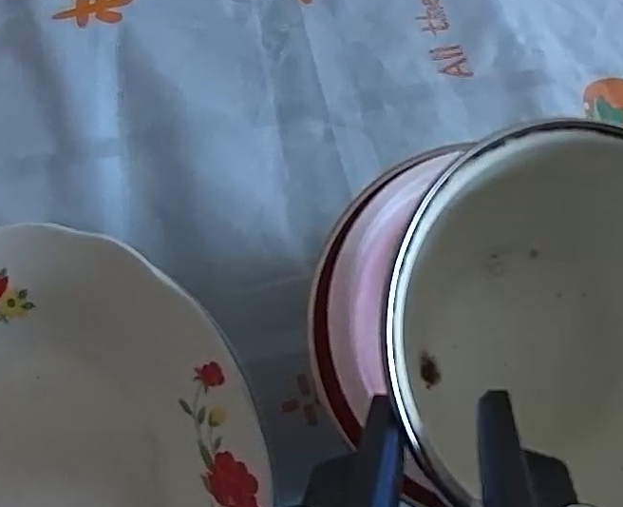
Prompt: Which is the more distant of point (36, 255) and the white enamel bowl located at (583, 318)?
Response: Point (36, 255) is farther.

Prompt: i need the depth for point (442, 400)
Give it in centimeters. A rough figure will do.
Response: About 15 cm.

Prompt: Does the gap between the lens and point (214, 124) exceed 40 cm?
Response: No.

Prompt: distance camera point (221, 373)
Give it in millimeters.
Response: That's 183 mm.

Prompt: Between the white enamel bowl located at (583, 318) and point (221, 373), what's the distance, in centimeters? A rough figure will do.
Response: approx 11 cm

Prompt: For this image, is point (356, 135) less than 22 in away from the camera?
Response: Yes.

